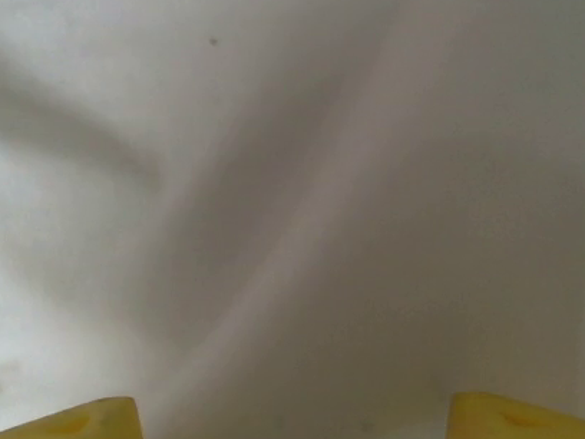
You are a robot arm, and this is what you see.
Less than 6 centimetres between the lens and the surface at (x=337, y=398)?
no
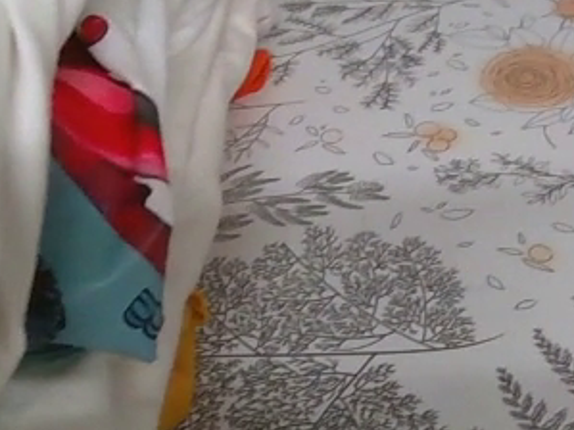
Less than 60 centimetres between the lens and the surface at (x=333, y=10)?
yes
